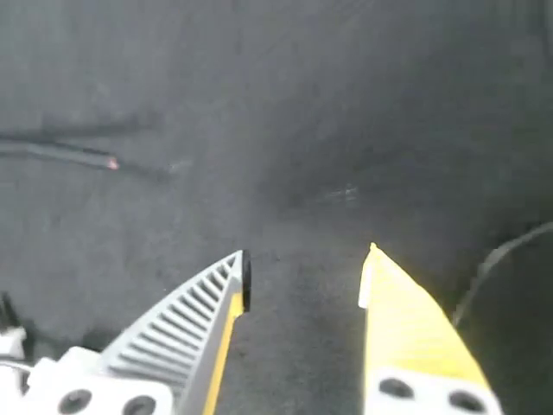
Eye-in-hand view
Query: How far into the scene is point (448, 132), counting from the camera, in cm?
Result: 14.0 cm.
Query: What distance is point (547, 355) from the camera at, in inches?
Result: 6.2 in.
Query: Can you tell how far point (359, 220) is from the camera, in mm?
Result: 149 mm.
